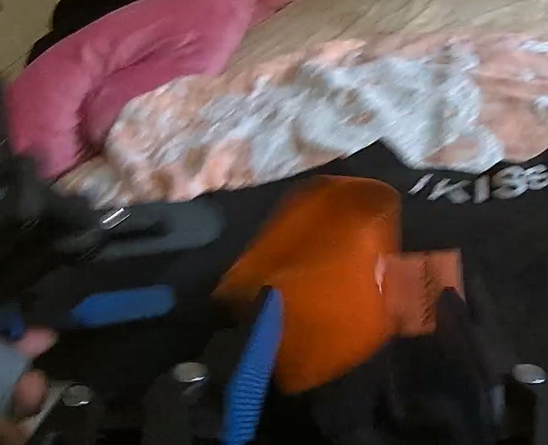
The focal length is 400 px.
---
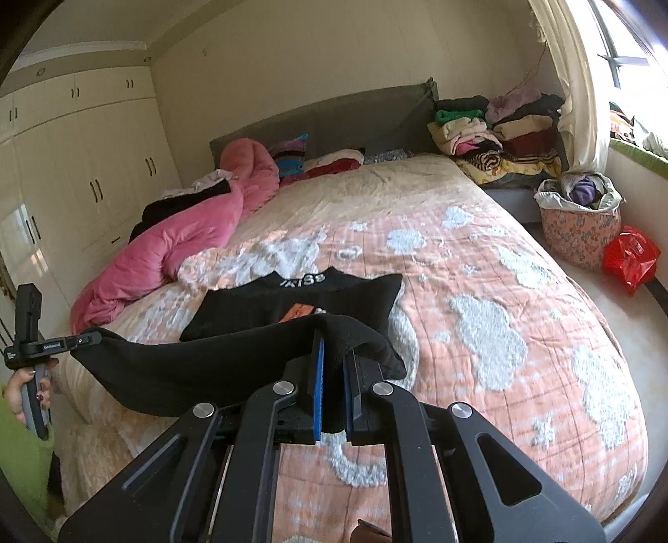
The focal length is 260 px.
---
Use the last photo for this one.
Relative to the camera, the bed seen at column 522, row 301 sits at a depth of 31 cm.
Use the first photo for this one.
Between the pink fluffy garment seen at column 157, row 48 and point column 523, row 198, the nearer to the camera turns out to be point column 523, row 198.
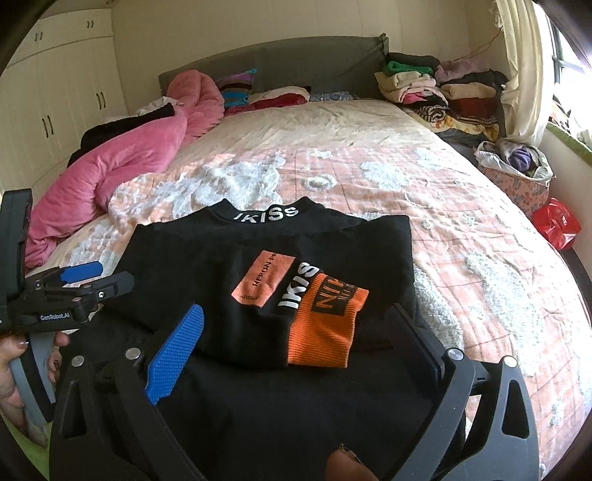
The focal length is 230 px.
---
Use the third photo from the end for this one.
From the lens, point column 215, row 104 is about 52 cm away.
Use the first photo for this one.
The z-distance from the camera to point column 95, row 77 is 57 cm.
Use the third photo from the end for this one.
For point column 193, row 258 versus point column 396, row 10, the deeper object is point column 396, row 10.
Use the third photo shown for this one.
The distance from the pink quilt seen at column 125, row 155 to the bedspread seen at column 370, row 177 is 70 cm.
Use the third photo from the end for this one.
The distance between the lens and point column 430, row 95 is 34 cm.
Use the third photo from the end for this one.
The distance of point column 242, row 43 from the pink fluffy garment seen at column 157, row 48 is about 25 cm.
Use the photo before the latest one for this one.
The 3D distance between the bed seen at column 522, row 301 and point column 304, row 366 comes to 37 cm.
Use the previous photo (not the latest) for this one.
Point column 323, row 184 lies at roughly 148 cm from the camera.
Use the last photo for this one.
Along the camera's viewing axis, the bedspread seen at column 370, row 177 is 40 cm out.
